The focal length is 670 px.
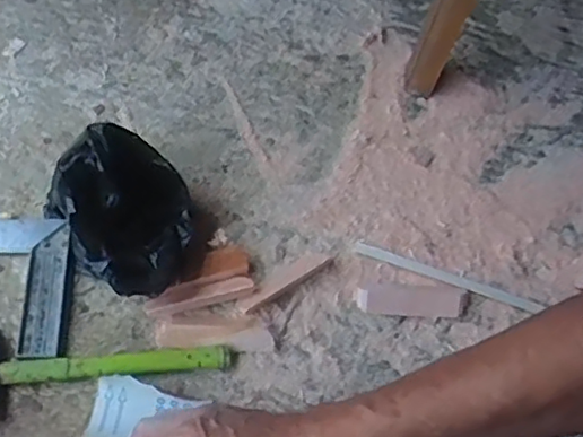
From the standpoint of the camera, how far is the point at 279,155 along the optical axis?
787mm

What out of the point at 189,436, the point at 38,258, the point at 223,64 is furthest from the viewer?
the point at 223,64

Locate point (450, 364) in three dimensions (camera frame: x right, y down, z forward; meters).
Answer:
(0.098, 0.092, 0.443)

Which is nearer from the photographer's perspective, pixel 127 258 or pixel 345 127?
pixel 127 258

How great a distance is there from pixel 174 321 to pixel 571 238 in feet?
1.433

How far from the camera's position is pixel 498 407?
41.8cm

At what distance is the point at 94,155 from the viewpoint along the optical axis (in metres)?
0.609

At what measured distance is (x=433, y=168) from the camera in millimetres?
804

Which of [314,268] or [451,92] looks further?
[451,92]

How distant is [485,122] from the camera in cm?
84.4

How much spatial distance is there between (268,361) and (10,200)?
1.084 ft

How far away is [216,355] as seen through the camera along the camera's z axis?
0.635 metres

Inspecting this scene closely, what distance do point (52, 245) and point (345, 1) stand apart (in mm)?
521

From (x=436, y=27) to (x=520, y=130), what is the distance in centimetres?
17.0

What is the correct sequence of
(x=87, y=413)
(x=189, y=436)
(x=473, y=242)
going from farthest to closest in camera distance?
(x=473, y=242), (x=87, y=413), (x=189, y=436)

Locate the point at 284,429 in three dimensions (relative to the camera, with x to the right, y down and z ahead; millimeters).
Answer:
(-5, 135, 431)

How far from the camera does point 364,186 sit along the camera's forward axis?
77.5 centimetres

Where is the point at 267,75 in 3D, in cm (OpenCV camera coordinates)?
(-3.2, -17.7, 84.5)

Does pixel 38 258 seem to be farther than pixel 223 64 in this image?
No

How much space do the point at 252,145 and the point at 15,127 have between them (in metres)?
0.279

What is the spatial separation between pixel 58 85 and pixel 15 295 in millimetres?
282

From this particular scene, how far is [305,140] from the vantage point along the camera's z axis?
80.2cm

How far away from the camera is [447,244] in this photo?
75.2 cm
